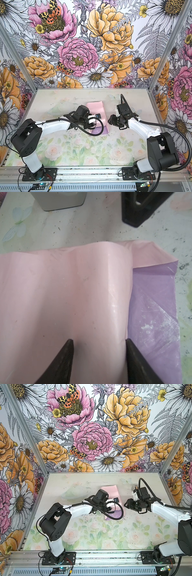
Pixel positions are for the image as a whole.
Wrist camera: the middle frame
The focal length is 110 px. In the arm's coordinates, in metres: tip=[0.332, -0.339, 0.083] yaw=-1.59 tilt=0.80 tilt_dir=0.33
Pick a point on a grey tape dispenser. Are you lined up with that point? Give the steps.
Grey tape dispenser: at (58, 200)
Going straight down, the gripper lands at: (98, 346)
Error right in the picture: about -0.107 m
Error up in the picture: about 0.251 m
Picture right, in the arm's axes = (cos(yaw), sin(yaw)) = (cos(-1.59), sin(-1.59)) = (-0.019, -1.000)
Picture up, in the arm's axes = (-sin(yaw), cos(yaw)) = (1.000, -0.019)
Move = error right * picture right + error up * picture up = -0.107 * (-0.019, -1.000) + 0.251 * (1.000, -0.019) = (0.253, 0.102) m
Goal = tip + move = (0.332, -0.339) + (0.253, 0.102) = (0.585, -0.237) m
Distance to move = sqrt(0.253^2 + 0.102^2) = 0.273 m
Lined up (within 0.02 m)? 0.273 >= 0.02, so no
